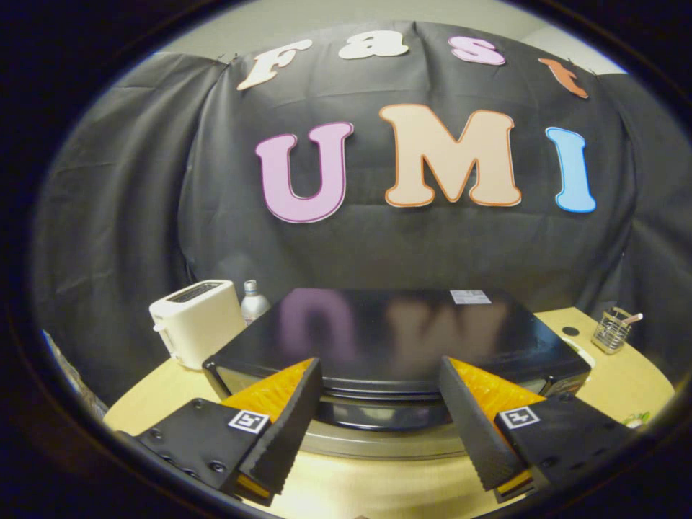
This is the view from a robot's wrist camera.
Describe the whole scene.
A wide-angle view shows a two-fingered gripper in front of a shiny black appliance on a light wooden table. A white toaster and a bottle stand to the left, and a small mesh holder stands to the right. Behind them, large colorful letters spelling "Fast UMI" are fixed to a black cloth.
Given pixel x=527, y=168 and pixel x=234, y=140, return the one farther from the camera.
pixel x=234, y=140
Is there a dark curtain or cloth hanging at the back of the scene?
Yes, a black cloth hangs across the background.
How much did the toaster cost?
The photo doesn't show the toaster's price, so I can't tell.
